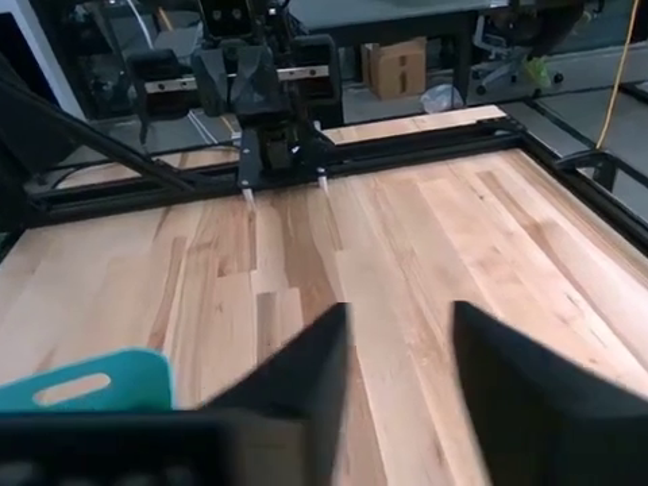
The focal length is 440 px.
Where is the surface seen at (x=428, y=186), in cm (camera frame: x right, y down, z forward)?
(14.4, -7.7, 58.5)

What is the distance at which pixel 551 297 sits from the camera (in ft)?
1.310

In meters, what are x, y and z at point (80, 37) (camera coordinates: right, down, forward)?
(-1.661, -1.413, 3.127)

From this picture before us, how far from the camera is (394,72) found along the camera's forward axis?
9.968 feet

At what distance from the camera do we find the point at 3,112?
556 mm

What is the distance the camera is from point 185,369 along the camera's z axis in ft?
1.295

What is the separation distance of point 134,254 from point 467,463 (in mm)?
435

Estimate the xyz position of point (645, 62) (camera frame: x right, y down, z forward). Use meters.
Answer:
(2.499, -1.403, 3.125)

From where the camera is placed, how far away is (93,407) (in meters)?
0.322

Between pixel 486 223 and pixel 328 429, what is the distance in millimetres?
474

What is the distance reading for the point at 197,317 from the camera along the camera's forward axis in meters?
0.443

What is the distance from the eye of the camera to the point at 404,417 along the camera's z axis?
0.327 meters

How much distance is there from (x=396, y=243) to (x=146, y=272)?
28.7 centimetres

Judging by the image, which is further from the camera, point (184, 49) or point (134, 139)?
point (134, 139)

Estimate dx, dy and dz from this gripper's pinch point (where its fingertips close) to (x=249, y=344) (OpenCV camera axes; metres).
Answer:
(-0.088, 0.075, 0.299)

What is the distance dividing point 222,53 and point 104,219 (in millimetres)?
334

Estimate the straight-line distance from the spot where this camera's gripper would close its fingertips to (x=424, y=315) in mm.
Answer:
310

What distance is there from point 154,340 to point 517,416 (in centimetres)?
41.1

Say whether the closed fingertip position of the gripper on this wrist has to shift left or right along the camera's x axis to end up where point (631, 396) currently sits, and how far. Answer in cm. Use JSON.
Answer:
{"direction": "right", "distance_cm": 2.2}

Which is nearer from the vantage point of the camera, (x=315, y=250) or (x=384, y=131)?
(x=315, y=250)

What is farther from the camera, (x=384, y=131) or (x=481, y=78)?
(x=481, y=78)

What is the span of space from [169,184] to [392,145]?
329 millimetres

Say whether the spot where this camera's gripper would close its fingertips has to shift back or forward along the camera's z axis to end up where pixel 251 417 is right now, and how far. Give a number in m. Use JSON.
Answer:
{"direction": "back", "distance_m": 0.067}

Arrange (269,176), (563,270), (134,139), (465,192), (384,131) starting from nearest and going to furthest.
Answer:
1. (563,270)
2. (465,192)
3. (269,176)
4. (384,131)
5. (134,139)

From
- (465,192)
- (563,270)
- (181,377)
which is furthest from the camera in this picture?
(465,192)

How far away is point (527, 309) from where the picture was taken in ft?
1.286

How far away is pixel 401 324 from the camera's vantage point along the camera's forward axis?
1.310 feet
